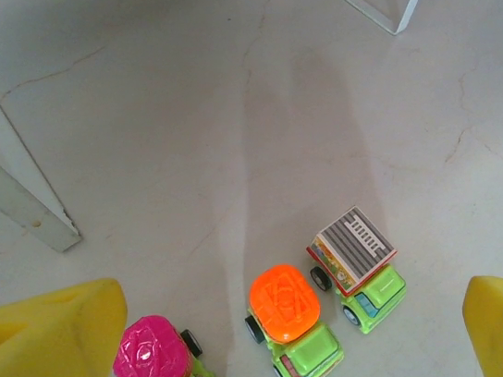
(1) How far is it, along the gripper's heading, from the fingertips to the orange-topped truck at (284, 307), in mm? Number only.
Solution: 39
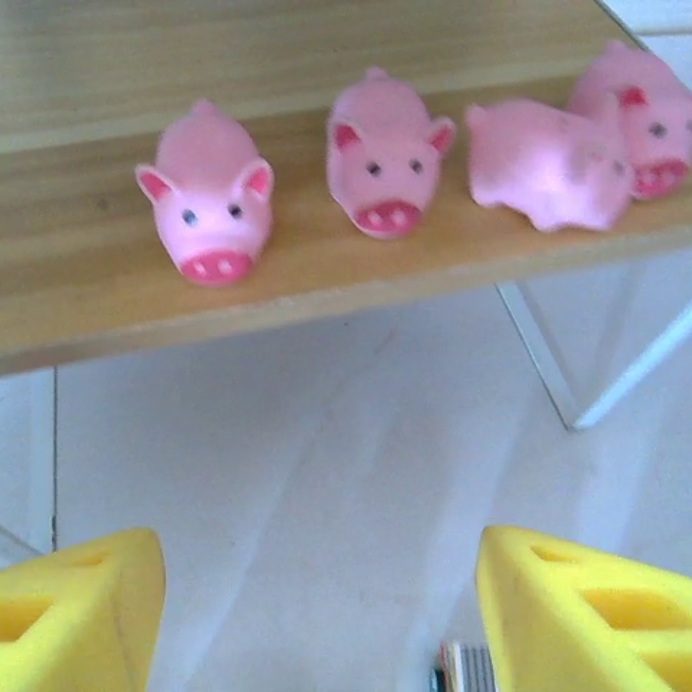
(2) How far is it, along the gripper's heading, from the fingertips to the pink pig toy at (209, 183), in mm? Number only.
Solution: 72
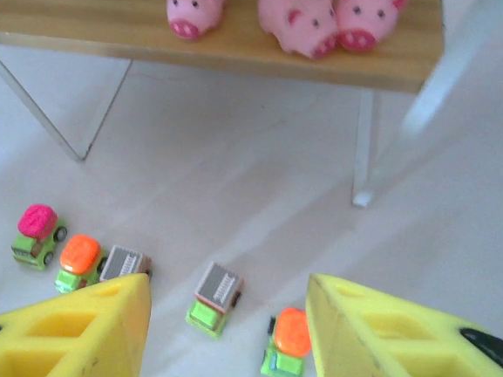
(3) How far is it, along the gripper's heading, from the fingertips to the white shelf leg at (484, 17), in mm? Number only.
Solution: 78
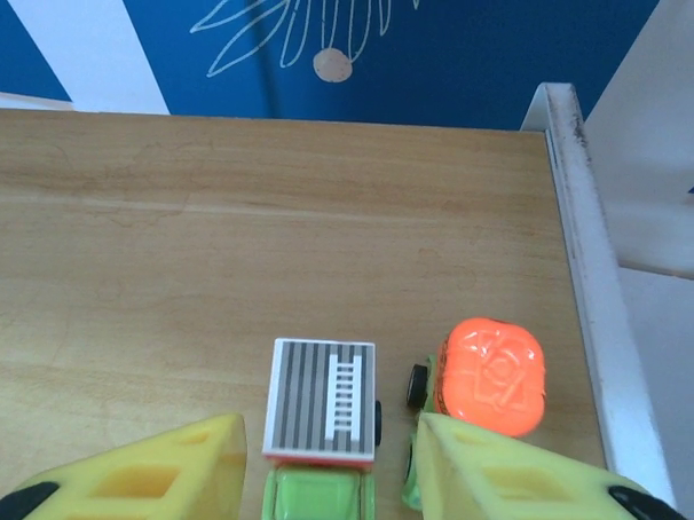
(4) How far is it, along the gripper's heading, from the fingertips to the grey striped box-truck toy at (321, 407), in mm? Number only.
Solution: 13
